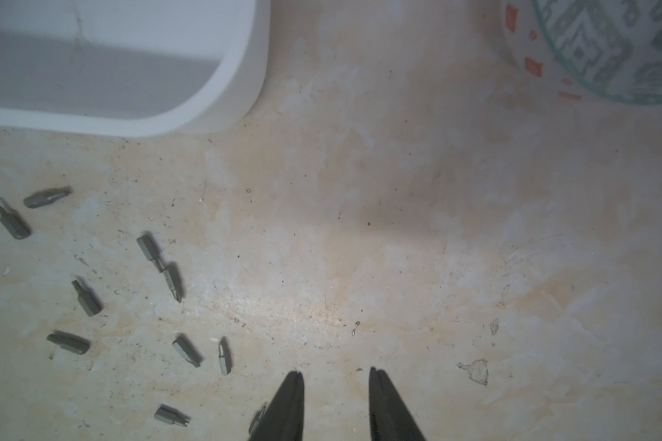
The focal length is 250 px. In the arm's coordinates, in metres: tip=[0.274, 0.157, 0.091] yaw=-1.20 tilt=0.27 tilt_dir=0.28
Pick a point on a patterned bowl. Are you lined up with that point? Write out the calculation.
Patterned bowl: at (610, 49)
Where the gripper would land: (336, 284)
Offset right in the picture ~ 0.148 m
Offset up in the picture ~ 0.131 m
Picture right, in the arm's axes = (cos(yaw), sin(yaw)) = (cos(-1.20), sin(-1.20)) = (0.362, -0.932)
Picture up, in the arm's axes = (-sin(yaw), cos(yaw)) = (0.932, 0.362)
Move = offset right * picture right + offset up * picture up = 0.148 * (0.362, -0.932) + 0.131 * (0.932, 0.362) = (0.176, -0.091) m
Target = tip + move = (0.274, 0.157) + (0.176, -0.091) = (0.450, 0.066) m
Length of the move = sqrt(0.176**2 + (-0.091)**2) = 0.198 m
Lined up (within 0.02 m)? 0.198 >= 0.02, so no
